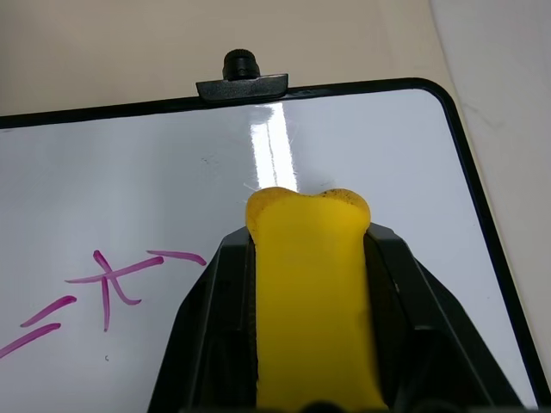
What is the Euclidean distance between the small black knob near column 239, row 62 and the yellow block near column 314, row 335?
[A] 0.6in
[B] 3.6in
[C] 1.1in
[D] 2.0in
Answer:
[B] 3.6in
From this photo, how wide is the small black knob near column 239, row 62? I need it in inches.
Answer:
0.4in.
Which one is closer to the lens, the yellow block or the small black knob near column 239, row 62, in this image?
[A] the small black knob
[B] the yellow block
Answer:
[B] the yellow block
